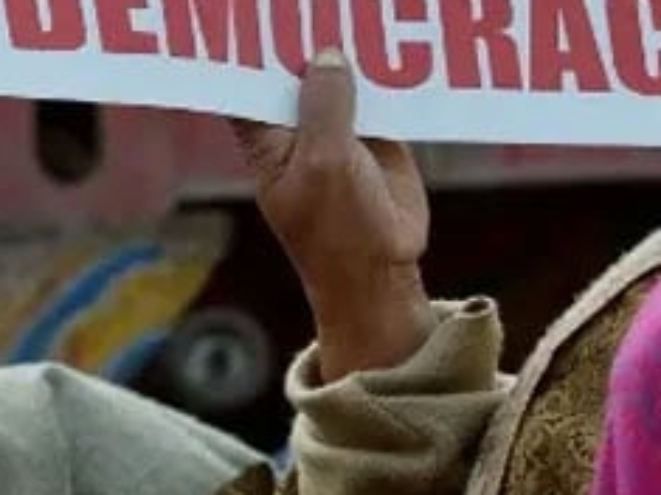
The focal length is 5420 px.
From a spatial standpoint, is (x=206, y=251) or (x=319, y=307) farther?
(x=206, y=251)

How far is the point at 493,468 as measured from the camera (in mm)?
4130

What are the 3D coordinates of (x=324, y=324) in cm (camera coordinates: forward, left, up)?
(423, 0, -6)

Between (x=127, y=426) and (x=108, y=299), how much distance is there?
284cm

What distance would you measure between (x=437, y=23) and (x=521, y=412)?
30cm

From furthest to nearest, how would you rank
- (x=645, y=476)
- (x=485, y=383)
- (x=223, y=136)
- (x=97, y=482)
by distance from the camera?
(x=223, y=136)
(x=97, y=482)
(x=485, y=383)
(x=645, y=476)

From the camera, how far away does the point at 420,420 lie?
4200 millimetres

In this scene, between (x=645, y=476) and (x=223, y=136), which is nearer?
(x=645, y=476)

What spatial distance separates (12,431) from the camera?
5010 mm

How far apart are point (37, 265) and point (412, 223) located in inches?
148

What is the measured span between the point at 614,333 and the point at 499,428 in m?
0.12

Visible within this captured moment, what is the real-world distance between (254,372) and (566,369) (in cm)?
393

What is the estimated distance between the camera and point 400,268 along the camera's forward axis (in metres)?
4.23

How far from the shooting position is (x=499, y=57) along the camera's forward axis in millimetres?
4141

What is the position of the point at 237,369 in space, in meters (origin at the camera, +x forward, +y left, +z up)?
(8.04, 0.14, -0.18)

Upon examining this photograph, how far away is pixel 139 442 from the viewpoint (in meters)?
5.13

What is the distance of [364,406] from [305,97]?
0.25 meters

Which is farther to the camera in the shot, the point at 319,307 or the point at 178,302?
the point at 178,302

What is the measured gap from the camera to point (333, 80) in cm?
412

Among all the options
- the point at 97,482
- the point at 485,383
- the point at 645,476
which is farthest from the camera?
the point at 97,482

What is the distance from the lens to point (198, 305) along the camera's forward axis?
8054 millimetres

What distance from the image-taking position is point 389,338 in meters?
4.23

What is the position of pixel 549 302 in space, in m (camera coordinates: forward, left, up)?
(8.15, -0.33, -0.08)
